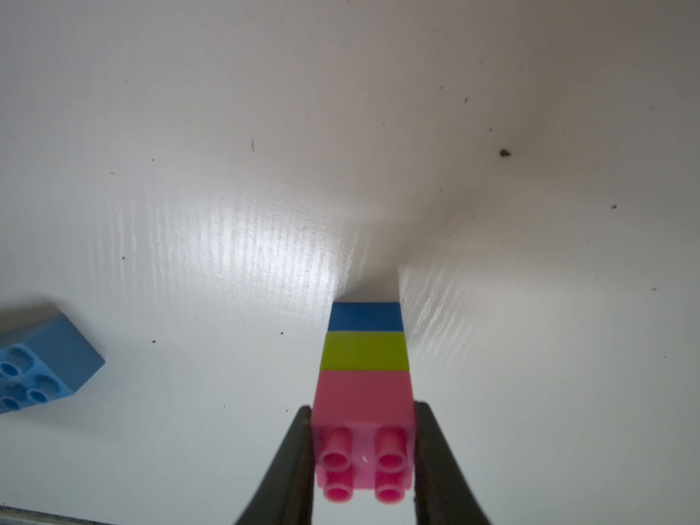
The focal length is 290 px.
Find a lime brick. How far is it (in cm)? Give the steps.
Location: (354, 351)
Edge pixels: (323, 350), (407, 351)
Span in the image = sqrt((407 - 323)^2 + (351 - 350)^2) = 84 px
Real span ≈ 3.0 cm
Distance = focal length * real span / span in the image = 290 * 3.0 / 84 = 10.4 cm
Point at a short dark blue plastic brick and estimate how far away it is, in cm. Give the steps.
Location: (354, 316)
Edge pixels: (330, 316), (401, 316)
Span in the image = 401 - 330 = 71 px
Real span ≈ 3.0 cm
Distance = focal length * real span / span in the image = 290 * 3.0 / 71 = 12.3 cm
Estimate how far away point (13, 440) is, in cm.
17.4
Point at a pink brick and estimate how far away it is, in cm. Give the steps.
Location: (362, 411)
Edge pixels: (313, 435), (415, 437)
Span in the image = sqrt((415 - 313)^2 + (437 - 435)^2) = 102 px
Real span ≈ 2.9 cm
Distance = focal length * real span / span in the image = 290 * 2.9 / 102 = 8.2 cm
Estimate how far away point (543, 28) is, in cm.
9.4
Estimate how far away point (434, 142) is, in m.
0.107
